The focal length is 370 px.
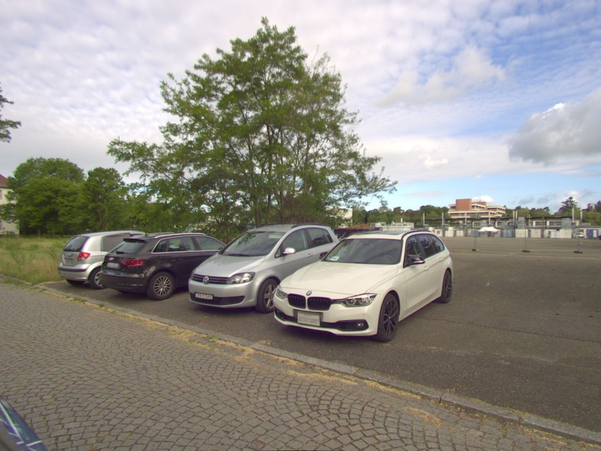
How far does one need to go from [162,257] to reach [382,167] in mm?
15257

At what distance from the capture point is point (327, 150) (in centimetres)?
1937

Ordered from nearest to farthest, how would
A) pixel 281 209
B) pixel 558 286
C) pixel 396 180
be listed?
pixel 558 286
pixel 281 209
pixel 396 180

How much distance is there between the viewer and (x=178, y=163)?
14.4m

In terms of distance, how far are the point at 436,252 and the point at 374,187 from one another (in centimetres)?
1276

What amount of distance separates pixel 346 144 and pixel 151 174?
10.1 m

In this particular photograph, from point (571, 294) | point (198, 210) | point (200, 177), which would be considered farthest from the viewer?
point (200, 177)

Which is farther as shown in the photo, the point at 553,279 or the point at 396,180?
the point at 396,180

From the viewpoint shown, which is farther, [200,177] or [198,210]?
[200,177]

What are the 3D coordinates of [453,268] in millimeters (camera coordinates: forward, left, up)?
(7666, -3135, -857)

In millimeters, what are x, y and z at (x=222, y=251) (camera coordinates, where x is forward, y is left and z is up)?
(8056, 1660, -545)

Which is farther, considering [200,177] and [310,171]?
[200,177]

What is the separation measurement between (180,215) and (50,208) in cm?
6467

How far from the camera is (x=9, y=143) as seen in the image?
59960 millimetres

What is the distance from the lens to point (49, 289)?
10148 millimetres

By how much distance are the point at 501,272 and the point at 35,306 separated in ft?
39.0

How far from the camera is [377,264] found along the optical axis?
5644 mm

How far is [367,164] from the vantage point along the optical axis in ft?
65.0

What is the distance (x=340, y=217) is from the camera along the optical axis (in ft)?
58.5

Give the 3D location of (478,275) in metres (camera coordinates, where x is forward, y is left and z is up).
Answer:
(10.53, -5.01, -1.37)

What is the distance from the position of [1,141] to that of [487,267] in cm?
6650

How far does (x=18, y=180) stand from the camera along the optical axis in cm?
7953

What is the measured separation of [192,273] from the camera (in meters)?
7.31
